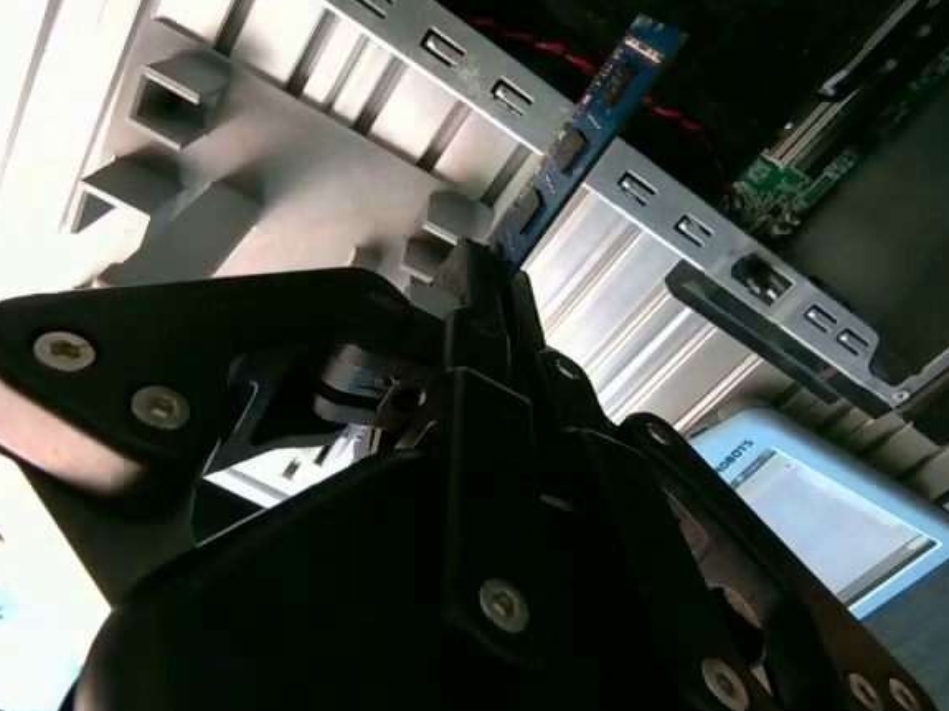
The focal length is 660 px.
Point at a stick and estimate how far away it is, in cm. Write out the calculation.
Location: (598, 101)
Edge pixels: (503, 251), (662, 26)
Size in the image = sqrt((662 - 503)**2 + (251 - 26)**2) = 276 px
True size ~ 6.0 cm
Distance from the camera = focal length * true size / size in the image = 660 * 6.0 / 276 = 14.3 cm
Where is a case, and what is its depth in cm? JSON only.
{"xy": [639, 192], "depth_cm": 18.6}
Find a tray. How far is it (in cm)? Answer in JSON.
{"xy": [243, 160], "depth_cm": 35.2}
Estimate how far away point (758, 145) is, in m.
0.265
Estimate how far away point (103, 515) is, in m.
0.072
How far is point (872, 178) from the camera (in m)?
0.323
